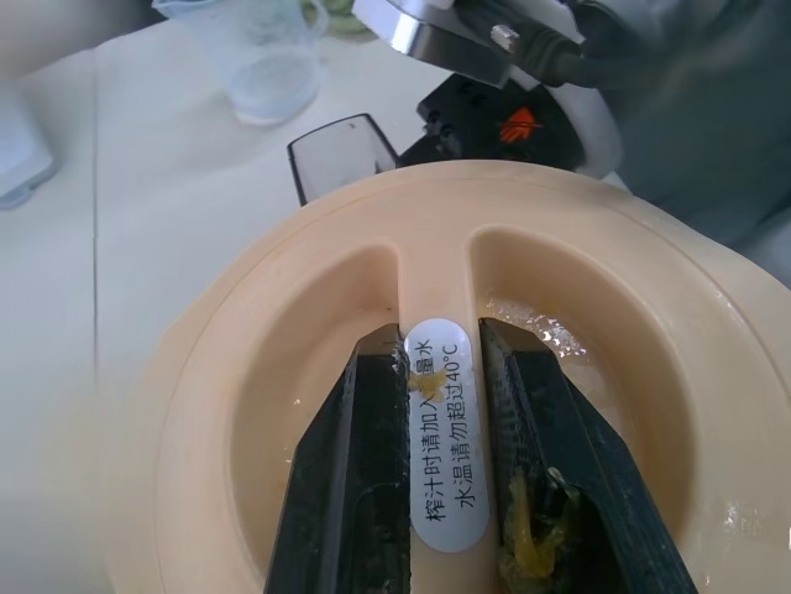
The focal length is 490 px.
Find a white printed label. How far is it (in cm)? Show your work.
Location: (444, 433)
Edges: (443, 319), (451, 552)
Size in the image = √((451 − 443)² + (552 − 319)²) = 233 px
True size ≈ 4.1 cm
Distance from the camera = focal length × true size / size in the image = 490 × 4.1 / 233 = 8.6 cm
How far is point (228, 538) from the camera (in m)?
0.09
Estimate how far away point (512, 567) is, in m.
0.07
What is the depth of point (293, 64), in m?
0.40
